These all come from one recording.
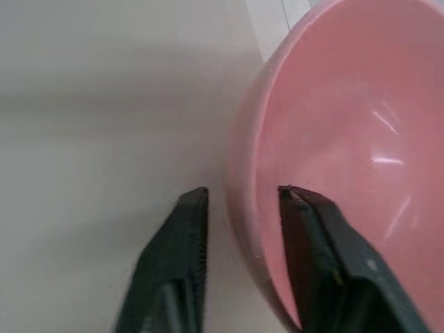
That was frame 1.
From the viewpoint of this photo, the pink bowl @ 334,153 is 142 millimetres away.
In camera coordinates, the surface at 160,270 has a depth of 62 millimetres.
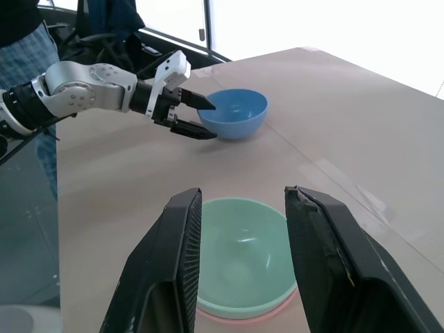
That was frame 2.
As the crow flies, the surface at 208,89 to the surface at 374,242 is 628 millimetres.
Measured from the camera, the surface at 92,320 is 275 millimetres away.
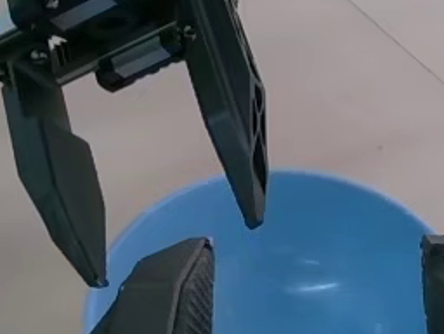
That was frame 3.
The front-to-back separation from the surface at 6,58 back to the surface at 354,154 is 202 millimetres.
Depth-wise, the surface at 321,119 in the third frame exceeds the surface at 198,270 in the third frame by 339 millimetres.
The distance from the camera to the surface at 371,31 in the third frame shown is 498 millimetres.
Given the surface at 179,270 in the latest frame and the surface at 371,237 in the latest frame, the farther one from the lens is the surface at 371,237 in the latest frame.
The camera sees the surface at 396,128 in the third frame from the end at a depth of 147 millimetres.
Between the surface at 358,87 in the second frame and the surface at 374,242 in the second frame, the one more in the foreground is the surface at 374,242 in the second frame.
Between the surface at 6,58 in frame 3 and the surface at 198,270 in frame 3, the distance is 135 millimetres.
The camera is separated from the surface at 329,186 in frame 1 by 138 millimetres.
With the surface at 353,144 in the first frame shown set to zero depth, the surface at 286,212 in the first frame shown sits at -61 millimetres.
